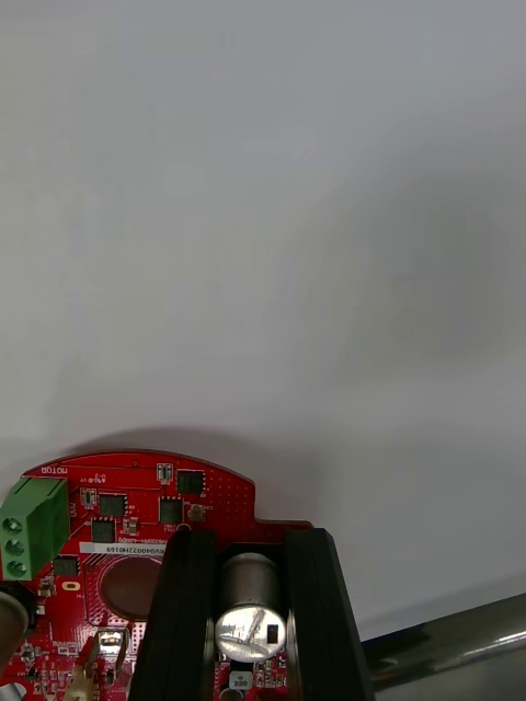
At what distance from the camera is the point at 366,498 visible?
12.3 cm

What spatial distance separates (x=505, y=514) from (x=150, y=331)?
0.118 metres

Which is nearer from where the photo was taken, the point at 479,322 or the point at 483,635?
the point at 479,322

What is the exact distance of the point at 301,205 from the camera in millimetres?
98

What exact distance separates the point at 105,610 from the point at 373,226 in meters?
0.118

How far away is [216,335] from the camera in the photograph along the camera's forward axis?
0.347ft

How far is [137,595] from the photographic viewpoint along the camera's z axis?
110mm

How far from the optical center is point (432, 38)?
0.090m

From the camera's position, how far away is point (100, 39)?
87 millimetres

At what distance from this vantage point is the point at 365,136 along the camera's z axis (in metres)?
0.095

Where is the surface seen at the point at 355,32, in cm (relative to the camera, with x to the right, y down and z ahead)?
(2.2, -6.4, 8.9)

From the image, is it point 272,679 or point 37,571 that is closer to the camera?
point 37,571

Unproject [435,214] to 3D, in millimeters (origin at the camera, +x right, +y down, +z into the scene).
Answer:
(43, -30, 101)

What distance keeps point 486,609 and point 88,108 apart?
182 mm

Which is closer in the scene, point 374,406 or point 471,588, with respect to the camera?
point 374,406

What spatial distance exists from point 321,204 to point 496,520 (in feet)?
0.355

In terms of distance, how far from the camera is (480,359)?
11.3cm
